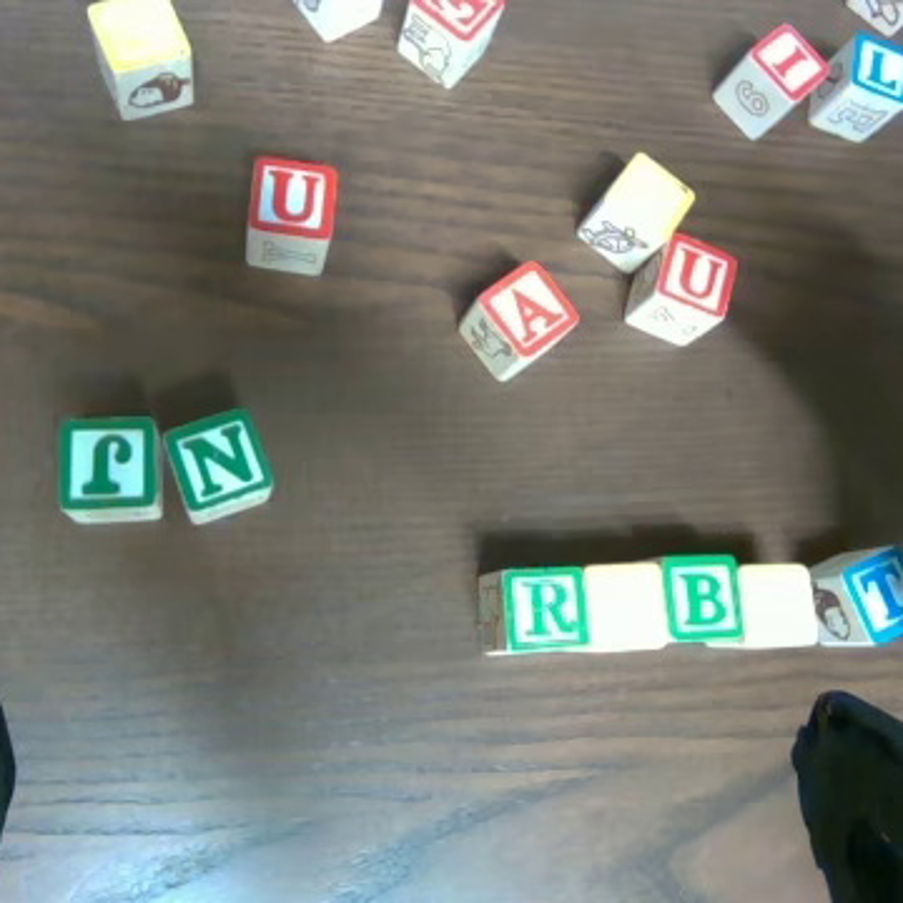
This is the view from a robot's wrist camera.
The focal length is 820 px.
Operator: To look directly at the green cube seen at (216, 447), should a person sharing the camera's viewpoint turn right or left?
Robot: Left.
Operator: Scanning the photo from its right edge to its left, does the centre come after or before the yellow block seen at (131, 48)?
Robot: Before.
